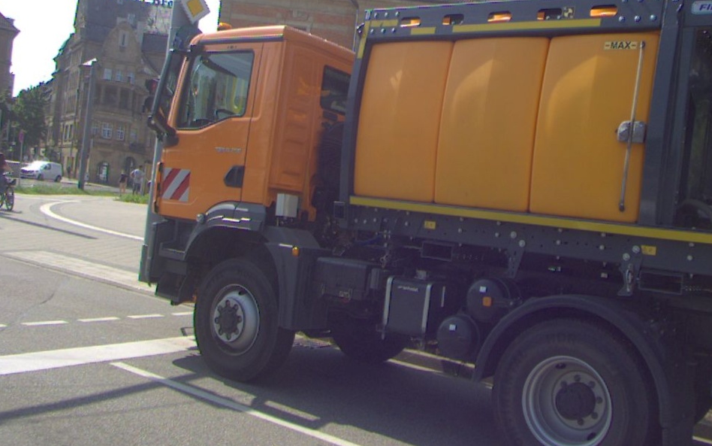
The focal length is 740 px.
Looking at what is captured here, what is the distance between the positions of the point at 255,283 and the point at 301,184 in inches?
37.4

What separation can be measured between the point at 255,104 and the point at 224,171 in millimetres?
639

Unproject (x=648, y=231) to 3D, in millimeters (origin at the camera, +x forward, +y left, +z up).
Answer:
(4349, -1757, -46)

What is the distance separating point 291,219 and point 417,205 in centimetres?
149

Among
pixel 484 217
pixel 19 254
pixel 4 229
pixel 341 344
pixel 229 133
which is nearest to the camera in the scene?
pixel 484 217

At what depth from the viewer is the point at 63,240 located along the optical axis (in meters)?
17.0

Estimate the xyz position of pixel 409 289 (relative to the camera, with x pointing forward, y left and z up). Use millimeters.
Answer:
(5607, -412, -481)

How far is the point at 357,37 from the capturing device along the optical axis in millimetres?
5531

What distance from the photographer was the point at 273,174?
6401mm

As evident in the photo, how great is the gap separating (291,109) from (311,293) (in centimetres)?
162

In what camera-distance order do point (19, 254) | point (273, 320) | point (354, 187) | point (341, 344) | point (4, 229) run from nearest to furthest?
point (354, 187) → point (273, 320) → point (341, 344) → point (19, 254) → point (4, 229)

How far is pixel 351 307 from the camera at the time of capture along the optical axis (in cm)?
593

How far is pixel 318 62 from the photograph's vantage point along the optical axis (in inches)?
264

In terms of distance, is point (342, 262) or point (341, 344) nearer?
point (342, 262)

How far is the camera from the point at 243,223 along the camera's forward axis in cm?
639

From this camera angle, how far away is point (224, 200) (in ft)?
21.7

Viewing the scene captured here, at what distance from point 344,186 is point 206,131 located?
1330 millimetres

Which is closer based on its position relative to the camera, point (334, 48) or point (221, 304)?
point (221, 304)

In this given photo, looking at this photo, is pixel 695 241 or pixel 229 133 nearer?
pixel 695 241

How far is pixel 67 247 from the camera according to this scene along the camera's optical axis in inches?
624

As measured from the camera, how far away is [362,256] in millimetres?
6056

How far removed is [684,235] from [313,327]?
3.08m

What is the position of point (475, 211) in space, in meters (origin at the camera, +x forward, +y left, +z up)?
(5.07, -0.82, 0.07)
